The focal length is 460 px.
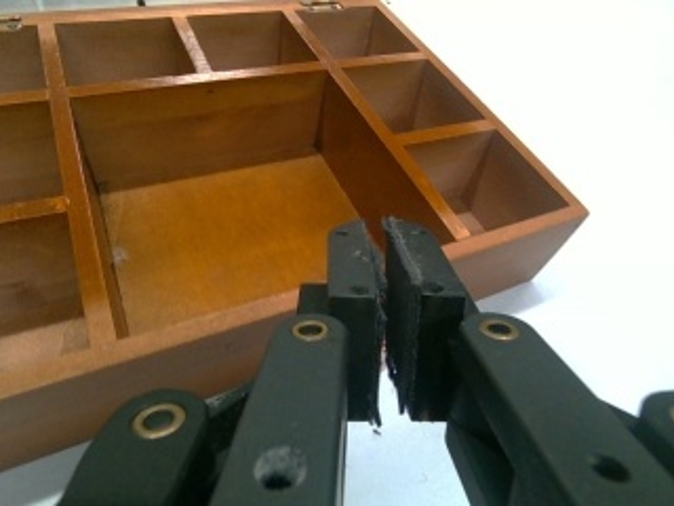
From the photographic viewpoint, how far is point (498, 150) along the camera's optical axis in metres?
0.224

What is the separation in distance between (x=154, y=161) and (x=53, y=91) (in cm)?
5.3

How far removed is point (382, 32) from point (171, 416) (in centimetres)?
28.1

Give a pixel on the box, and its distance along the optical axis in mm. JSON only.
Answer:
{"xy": [201, 222], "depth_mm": 219}

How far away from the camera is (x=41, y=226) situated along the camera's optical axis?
0.494 ft

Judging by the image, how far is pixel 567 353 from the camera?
0.211 meters

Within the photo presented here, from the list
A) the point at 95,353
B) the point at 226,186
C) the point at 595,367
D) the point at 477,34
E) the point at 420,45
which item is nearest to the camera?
the point at 95,353

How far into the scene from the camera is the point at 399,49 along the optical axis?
274 millimetres

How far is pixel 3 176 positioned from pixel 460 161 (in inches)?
8.38

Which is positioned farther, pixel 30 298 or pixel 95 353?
pixel 30 298

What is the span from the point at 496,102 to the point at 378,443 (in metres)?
0.273

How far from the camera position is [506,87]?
1.180 ft

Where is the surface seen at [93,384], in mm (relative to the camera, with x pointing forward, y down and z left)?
(126, 37, 69)

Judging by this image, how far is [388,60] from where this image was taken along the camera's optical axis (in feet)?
0.803

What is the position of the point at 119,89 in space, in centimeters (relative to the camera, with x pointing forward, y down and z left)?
(19.3, -7.1, 9.4)

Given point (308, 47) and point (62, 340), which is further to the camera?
point (308, 47)

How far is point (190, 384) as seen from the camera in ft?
0.507

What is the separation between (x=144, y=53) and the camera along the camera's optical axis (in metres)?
0.245
